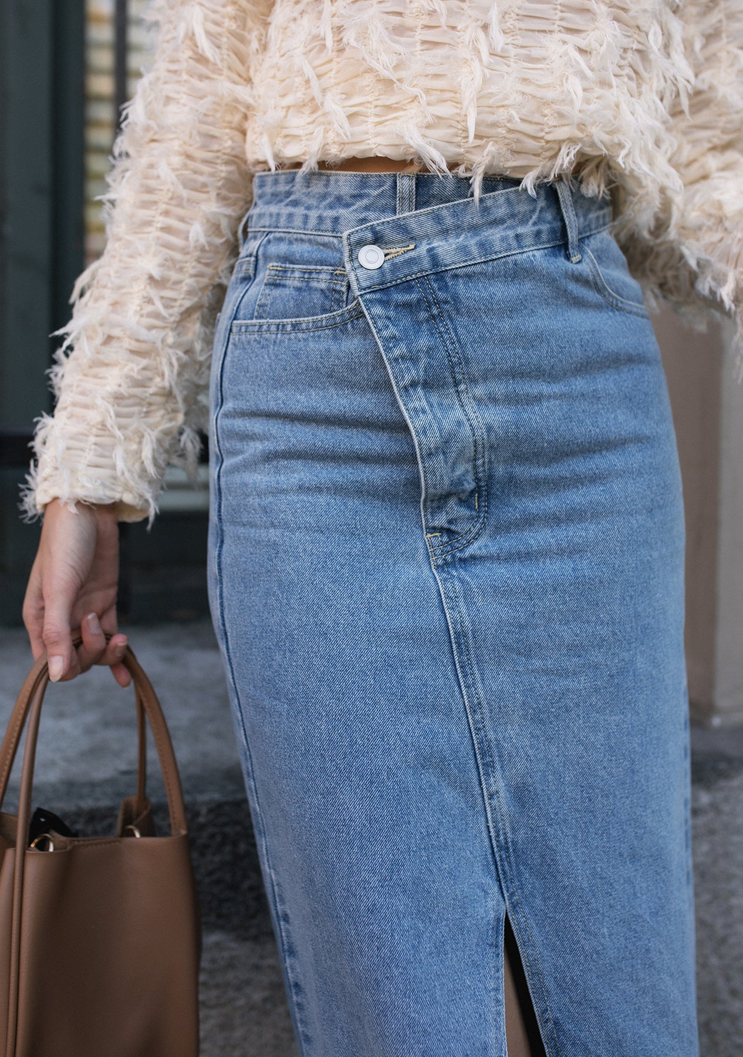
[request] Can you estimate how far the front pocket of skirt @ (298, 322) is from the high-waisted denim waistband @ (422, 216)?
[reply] Approximately 11.6 centimetres
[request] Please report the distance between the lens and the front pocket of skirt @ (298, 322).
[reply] Approximately 94.6 centimetres
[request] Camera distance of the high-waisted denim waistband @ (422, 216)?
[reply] Approximately 92.8 centimetres
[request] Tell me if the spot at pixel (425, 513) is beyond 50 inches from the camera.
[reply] Nope
